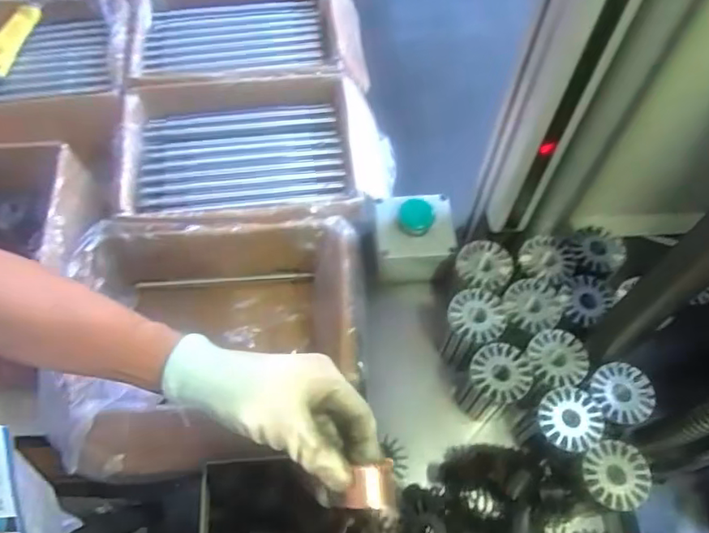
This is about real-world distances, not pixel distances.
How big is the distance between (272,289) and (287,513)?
0.951ft

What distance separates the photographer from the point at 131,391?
571 mm

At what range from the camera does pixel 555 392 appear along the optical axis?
0.497 m

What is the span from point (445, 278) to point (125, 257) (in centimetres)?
38.0

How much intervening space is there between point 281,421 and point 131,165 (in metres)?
0.452

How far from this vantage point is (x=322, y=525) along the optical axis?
517 mm

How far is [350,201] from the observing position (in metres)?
0.667

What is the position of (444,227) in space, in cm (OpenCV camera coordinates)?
(9.2, -4.0, 58.9)

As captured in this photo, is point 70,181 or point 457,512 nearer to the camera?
point 457,512

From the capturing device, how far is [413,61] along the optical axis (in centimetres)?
177.6

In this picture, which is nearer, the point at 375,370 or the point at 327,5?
the point at 375,370

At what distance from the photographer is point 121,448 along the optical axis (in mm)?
571

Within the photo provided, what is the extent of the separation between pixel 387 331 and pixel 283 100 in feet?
1.160

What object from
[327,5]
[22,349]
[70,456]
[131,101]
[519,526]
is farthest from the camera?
[327,5]

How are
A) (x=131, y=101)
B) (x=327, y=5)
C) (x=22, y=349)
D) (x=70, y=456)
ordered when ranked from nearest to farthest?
(x=22, y=349), (x=70, y=456), (x=131, y=101), (x=327, y=5)

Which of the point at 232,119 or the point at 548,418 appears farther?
the point at 232,119

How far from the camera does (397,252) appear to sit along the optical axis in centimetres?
58.9

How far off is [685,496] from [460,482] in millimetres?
192

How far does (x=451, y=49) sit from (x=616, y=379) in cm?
146.7

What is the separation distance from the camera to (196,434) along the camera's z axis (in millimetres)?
572

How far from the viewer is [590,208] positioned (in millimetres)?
680

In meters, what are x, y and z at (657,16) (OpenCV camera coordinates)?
(0.191, -0.157, 0.361)

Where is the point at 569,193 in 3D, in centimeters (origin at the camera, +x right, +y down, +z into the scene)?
(19.7, -6.7, 52.6)
